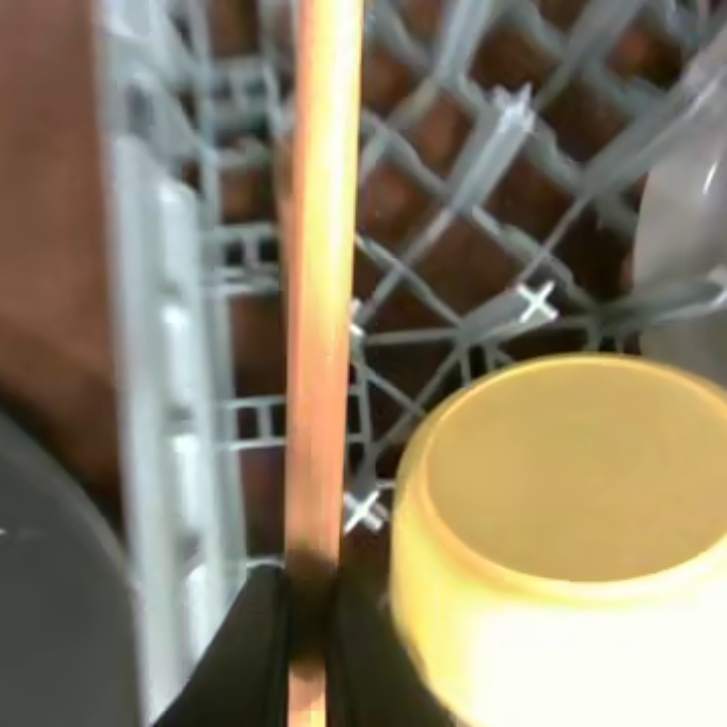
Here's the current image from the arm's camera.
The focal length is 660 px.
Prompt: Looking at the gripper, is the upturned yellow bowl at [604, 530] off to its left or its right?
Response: Easy: right.

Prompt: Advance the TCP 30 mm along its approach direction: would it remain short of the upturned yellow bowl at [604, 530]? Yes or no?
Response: yes

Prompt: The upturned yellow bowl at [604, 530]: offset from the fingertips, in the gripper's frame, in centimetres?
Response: It's 7.1 cm right, 3.0 cm down and 5.3 cm forward in the gripper's frame.

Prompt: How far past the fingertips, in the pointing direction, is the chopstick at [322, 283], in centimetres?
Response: Approx. 0.9 cm.

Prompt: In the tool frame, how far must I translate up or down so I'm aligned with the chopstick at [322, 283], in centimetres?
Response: The up/down offset of the chopstick at [322, 283] from the tool axis, in the gripper's own frame, is 4.5 cm up.

